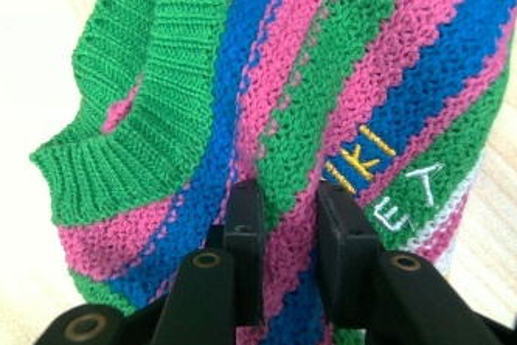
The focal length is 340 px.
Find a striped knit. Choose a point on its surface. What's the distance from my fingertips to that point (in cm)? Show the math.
Where the fingertips would meet: at (279, 201), depth: about 11.2 cm
Striped knit: at (287, 90), depth: about 8.9 cm
Ahead = object depth - fingertip depth = 8.9 - 11.2 = -2.3 cm
Right of the fingertips: about 0.1 cm
Down from the fingertips: about -3.0 cm
Total distance = sqrt(ahead^2 + right^2 + down^2) = sqrt((-2.3)^2 + 0.1^2 + (-3.0)^2) = 3.8 cm
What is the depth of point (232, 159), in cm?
9.4
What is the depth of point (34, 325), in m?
0.113
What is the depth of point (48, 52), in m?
0.116
